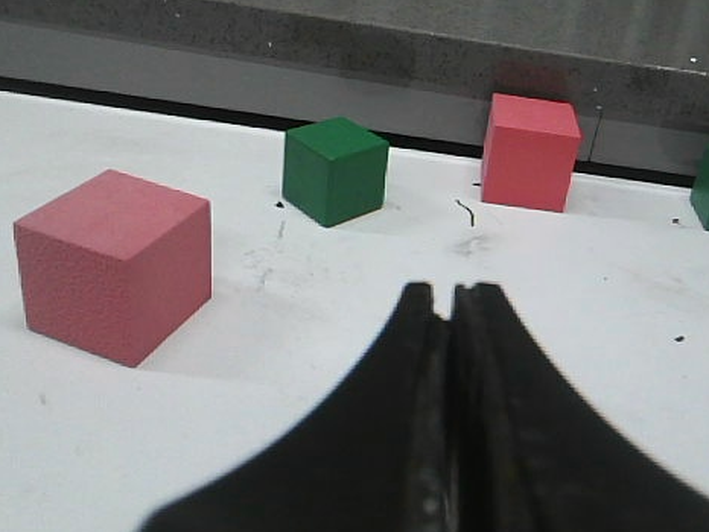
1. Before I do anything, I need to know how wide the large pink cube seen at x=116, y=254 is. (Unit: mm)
95 mm wide.
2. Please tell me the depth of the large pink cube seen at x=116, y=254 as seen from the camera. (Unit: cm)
I'd estimate 31.9 cm.
